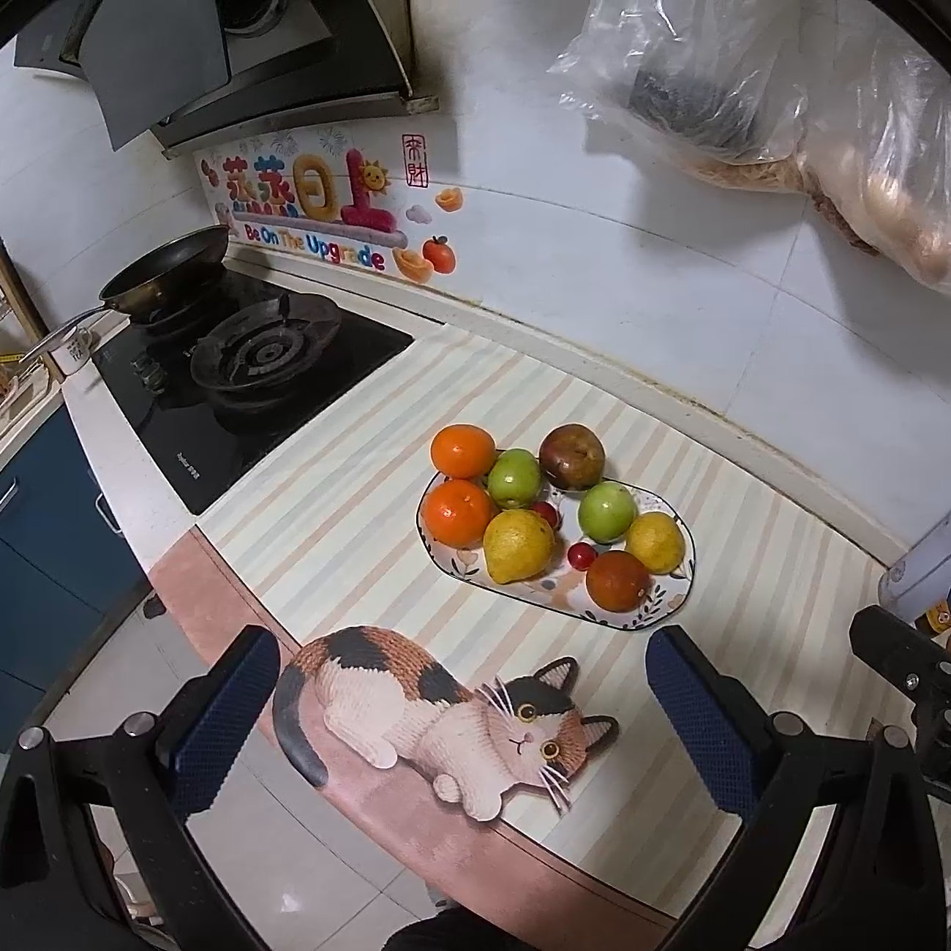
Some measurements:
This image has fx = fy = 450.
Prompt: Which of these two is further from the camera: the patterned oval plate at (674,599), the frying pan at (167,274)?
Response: the frying pan

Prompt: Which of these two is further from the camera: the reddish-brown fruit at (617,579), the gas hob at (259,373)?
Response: the gas hob

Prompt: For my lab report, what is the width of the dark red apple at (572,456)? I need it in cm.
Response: 6 cm

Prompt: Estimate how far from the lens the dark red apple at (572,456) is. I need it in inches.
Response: 16 in

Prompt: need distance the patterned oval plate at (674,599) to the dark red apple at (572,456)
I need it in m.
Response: 0.16 m

